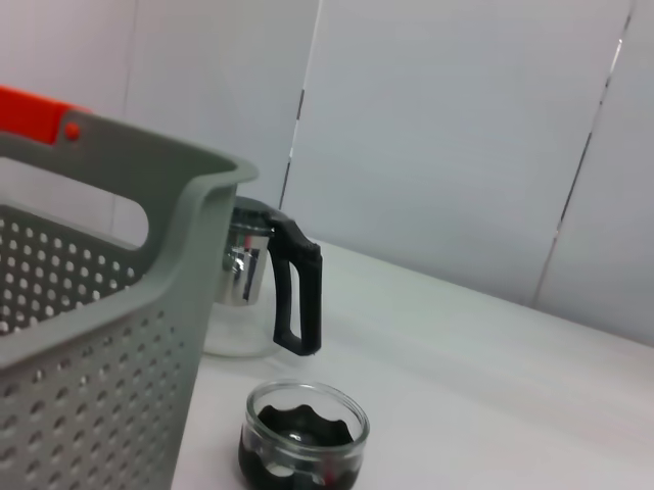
Operator: Give me the depth of the spot at (609, 300). Reply in plain English.
Robot: The distance between the lens and the spot at (609, 300) is 31.8 inches.
Operator: Tell me the distance from the camera to the spot at (53, 451). Reply in plain English.
Robot: The depth of the spot at (53, 451) is 7.7 inches.
Operator: how far away is the spot at (416, 133) from the spot at (609, 300)
Reply in plain English.
Robot: Measured in 3D, the distance from the spot at (609, 300) to the spot at (416, 133) is 13.0 inches.
Operator: 8.1 inches: is the spot at (387, 422) farther than that from the camera? (yes/no)
Robot: Yes
Operator: Where along the depth axis is the spot at (273, 155), counting from the camera? Reply in plain English.
Robot: The spot at (273, 155) lies at roughly 33.1 inches from the camera.
